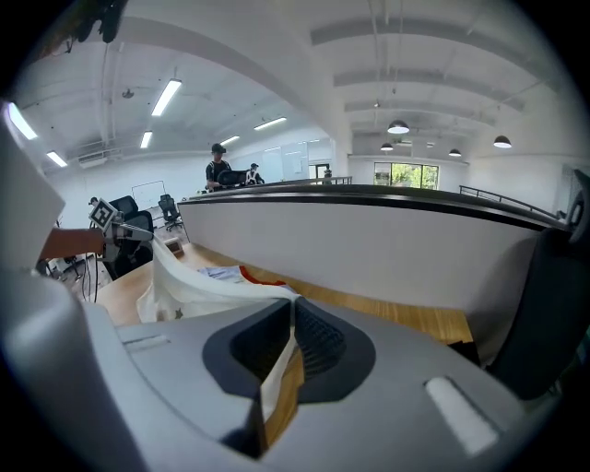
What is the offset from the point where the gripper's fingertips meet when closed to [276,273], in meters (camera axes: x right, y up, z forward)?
(-0.055, -0.089, 0.341)

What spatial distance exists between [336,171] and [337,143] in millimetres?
965

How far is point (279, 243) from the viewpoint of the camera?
0.391m

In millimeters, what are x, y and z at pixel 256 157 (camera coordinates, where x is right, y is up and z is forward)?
(-1626, 3124, 5445)

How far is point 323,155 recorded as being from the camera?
14.940 ft

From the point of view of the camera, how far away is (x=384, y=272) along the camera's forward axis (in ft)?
0.905

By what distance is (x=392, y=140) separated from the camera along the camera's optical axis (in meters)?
4.499

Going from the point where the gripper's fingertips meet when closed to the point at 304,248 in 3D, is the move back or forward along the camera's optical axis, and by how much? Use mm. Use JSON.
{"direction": "forward", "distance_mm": 250}

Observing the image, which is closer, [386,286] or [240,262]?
[386,286]

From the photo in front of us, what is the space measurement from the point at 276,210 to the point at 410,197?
0.994ft

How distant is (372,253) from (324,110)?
3.419 m

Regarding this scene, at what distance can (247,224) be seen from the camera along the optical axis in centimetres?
42.7

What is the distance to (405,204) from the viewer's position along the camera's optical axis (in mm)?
215

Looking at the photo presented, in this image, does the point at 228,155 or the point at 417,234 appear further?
the point at 228,155

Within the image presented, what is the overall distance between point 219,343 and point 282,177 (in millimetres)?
5650

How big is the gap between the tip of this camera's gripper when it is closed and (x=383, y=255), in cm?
25.2

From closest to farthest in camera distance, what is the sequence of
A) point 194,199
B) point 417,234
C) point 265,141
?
point 417,234 < point 194,199 < point 265,141

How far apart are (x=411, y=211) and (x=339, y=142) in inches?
197.16

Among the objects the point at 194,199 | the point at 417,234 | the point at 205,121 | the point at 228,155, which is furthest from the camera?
the point at 228,155

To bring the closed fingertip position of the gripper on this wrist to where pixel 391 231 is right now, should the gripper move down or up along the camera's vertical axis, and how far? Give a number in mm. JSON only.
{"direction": "up", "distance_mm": 50}

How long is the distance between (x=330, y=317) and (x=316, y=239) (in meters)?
0.258

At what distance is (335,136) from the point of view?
354.3 centimetres

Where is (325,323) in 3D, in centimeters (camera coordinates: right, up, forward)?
(1.8, -5.3, 7.1)

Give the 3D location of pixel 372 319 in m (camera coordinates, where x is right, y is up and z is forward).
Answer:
(0.046, -0.053, 0.068)

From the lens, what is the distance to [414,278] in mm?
246

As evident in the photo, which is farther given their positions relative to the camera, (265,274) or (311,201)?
(265,274)

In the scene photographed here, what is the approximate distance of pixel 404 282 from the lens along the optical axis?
260 millimetres
